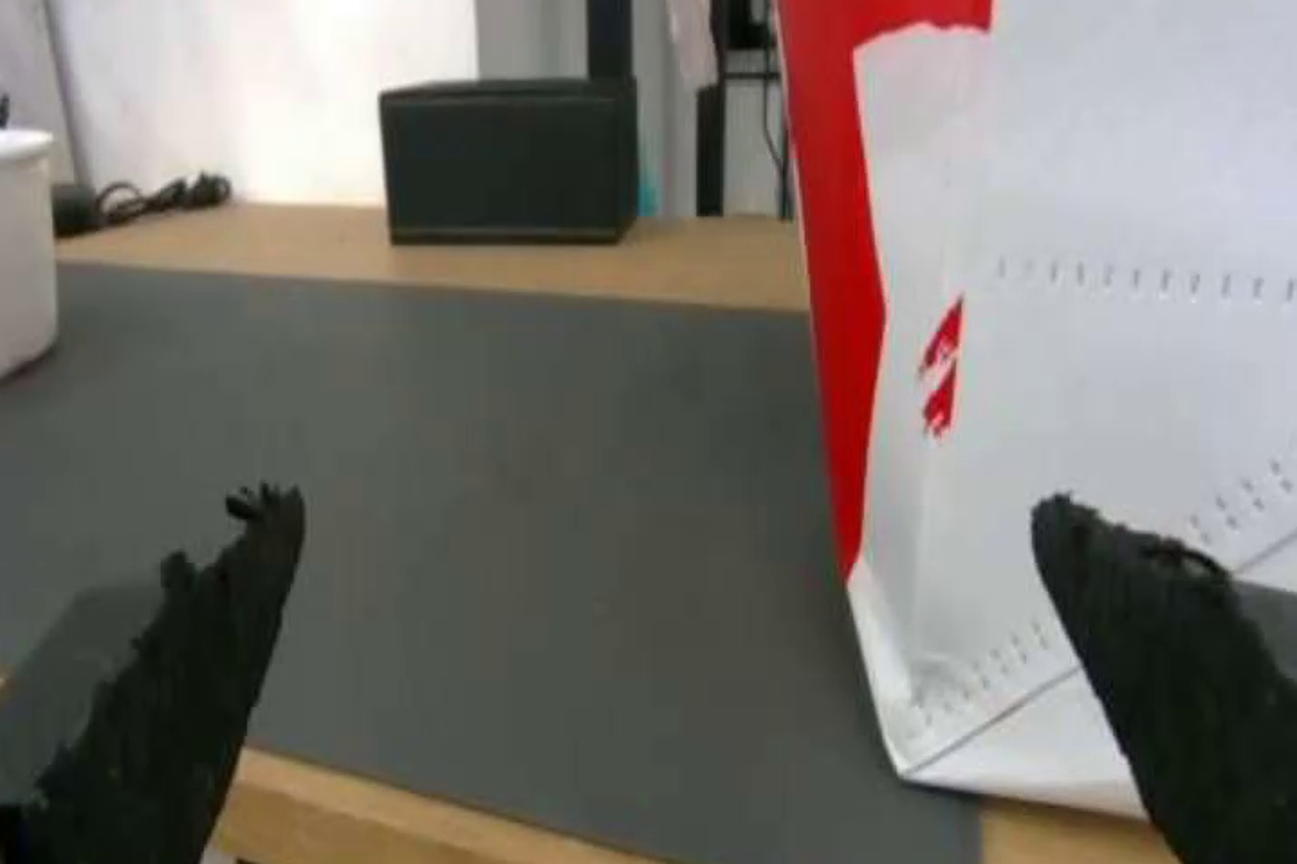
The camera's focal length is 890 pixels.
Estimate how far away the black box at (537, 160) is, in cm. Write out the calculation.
True span: about 21.3 cm
Opposite edges: (384, 164), (636, 159)
Apparent span = sqrt((636 - 384)^2 + (164 - 159)^2) = 252 px
Distance from the camera = focal length * true span / apparent span = 890 * 21.3 / 252 = 75.2 cm
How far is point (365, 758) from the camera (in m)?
0.275
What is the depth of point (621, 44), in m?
0.946
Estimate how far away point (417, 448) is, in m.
0.443
